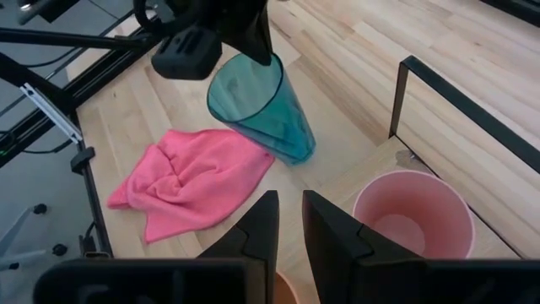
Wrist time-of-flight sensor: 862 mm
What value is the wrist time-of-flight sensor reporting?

862 mm

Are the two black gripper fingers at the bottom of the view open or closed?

Slightly open

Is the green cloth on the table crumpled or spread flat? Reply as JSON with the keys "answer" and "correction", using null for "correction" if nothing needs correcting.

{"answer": "crumpled", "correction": "The cloth is pink, not green."}

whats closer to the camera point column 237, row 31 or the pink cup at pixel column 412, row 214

point column 237, row 31

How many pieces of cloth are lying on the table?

There is one piece of cloth on the table.

